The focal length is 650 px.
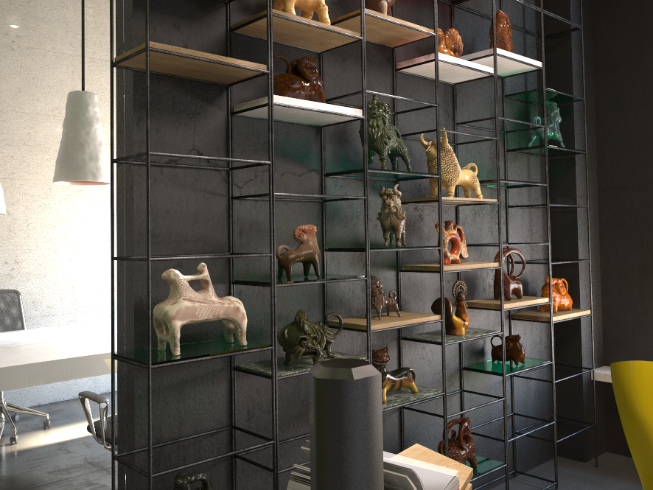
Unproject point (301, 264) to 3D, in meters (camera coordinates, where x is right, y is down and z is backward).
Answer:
(-0.11, 0.08, -2.83)

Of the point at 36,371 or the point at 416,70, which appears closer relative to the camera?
the point at 36,371

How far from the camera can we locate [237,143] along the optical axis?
2.60 m

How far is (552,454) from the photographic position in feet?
14.0

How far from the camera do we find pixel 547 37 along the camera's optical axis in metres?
4.22

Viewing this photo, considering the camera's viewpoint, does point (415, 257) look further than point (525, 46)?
No

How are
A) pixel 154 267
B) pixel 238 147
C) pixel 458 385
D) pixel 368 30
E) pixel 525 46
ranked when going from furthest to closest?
pixel 525 46 > pixel 458 385 > pixel 368 30 > pixel 238 147 > pixel 154 267

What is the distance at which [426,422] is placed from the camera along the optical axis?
11.2 feet

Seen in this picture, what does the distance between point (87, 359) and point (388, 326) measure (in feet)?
4.00

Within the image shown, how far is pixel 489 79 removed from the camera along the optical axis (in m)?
3.82

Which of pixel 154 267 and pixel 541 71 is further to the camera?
pixel 541 71

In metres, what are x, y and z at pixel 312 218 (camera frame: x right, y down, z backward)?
(-0.06, -0.12, -2.87)

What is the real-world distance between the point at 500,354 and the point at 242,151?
6.35 ft

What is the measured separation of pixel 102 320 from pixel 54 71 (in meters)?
0.87

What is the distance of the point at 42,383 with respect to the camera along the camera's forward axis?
216 cm

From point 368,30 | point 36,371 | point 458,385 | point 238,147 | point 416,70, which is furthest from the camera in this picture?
point 458,385

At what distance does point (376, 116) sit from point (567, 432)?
262 centimetres

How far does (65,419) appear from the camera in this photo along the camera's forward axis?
2216mm

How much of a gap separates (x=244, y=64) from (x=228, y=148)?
15.1 inches

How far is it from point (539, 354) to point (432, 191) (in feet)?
5.04

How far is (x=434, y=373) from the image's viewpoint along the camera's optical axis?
3448 mm

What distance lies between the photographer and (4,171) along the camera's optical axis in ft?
6.80

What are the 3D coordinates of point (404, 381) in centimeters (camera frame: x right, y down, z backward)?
(35, 61, -298)
